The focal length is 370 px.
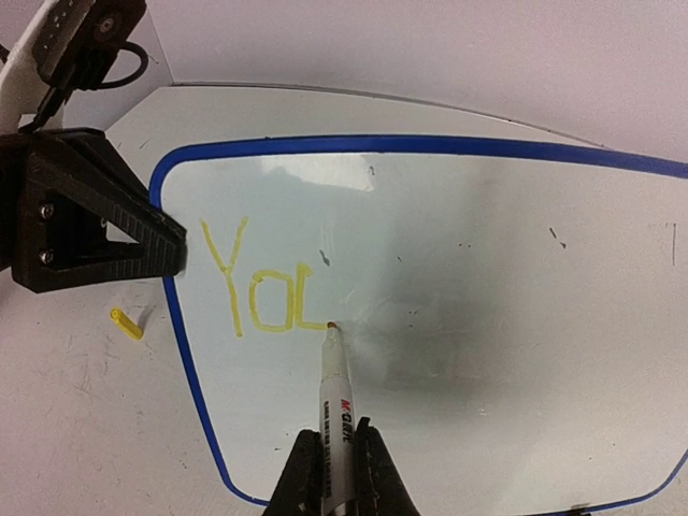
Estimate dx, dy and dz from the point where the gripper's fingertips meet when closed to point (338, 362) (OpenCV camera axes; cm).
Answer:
(-0.2, -1.7, 2.4)

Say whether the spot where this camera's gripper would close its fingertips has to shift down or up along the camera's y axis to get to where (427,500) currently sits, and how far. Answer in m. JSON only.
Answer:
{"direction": "down", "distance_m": 0.083}

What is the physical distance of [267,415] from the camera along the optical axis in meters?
0.165

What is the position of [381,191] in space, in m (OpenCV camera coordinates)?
(0.015, -0.023, 0.122)

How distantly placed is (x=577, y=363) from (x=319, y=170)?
132mm

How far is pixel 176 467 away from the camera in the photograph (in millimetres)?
235

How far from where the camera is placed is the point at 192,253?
14.1 centimetres

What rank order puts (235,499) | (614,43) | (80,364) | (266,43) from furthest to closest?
1. (266,43)
2. (614,43)
3. (80,364)
4. (235,499)

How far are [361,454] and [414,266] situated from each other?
0.226 ft

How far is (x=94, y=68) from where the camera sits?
12.4 cm

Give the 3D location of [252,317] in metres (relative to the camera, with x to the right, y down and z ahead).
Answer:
(-0.034, 0.024, 0.147)

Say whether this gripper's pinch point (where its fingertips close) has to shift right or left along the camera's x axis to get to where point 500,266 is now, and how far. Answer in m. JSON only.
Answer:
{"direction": "right", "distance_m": 0.056}

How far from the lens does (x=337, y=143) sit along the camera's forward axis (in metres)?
0.119

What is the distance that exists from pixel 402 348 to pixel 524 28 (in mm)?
475

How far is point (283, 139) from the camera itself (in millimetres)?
122

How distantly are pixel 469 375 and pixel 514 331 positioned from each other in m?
0.026

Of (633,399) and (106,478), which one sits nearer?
(633,399)

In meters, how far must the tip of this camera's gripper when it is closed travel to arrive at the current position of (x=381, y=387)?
0.058

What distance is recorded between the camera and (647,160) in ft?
0.320

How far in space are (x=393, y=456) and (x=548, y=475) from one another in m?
0.090

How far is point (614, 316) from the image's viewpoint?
0.394ft

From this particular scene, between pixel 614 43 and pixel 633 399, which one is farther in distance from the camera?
pixel 614 43

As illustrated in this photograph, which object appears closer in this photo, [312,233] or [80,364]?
[312,233]

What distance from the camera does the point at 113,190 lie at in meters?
0.130

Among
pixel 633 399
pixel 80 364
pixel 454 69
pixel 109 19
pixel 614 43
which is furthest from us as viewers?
pixel 454 69

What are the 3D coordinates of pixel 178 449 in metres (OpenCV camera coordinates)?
(-0.122, 0.148, 0.244)

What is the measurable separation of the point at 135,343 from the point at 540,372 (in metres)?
0.324
